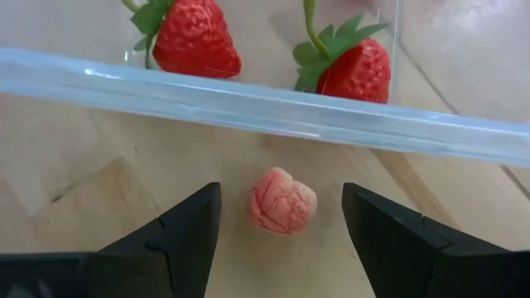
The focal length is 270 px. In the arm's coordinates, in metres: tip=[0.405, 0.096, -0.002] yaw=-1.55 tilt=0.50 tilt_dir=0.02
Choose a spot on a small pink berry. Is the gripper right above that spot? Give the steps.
Small pink berry: pixel (281, 210)
Going straight down, the gripper lands at: (290, 195)
Offset right in the picture: about -0.005 m
Offset up in the picture: about -0.004 m
Picture right, in the arm's axes = (cos(yaw), sin(yaw)) = (cos(-1.55), sin(-1.55)) = (0.021, -1.000)
Picture up, in the arm's axes = (-sin(yaw), cos(yaw)) = (1.000, 0.021)
Move = offset right * picture right + offset up * picture up = -0.005 * (0.021, -1.000) + (-0.004) * (1.000, 0.021) = (-0.004, 0.005) m
New position = tip + move = (0.405, 0.096) + (-0.004, 0.005) = (0.401, 0.101) m
Length of the move = sqrt((-0.004)^2 + 0.005^2) = 0.006 m
Lined up (within 0.02 m)? 0.006 < 0.02, so yes
